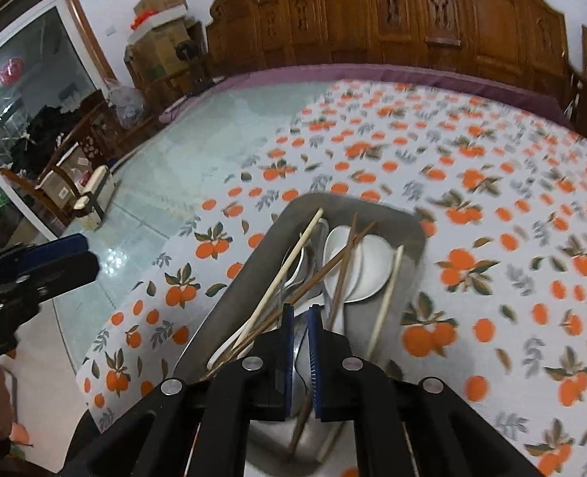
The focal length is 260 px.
How far away does the point at (257,399) sit from the point where this was shot?
Answer:
Approx. 6.6 centimetres.
Between the point at (433,179) and the point at (303,397), what's closest to the camera?
Answer:
The point at (303,397).
What's the camera depth reading for the point at (380,395)?
Answer:
Approx. 6.2 centimetres.
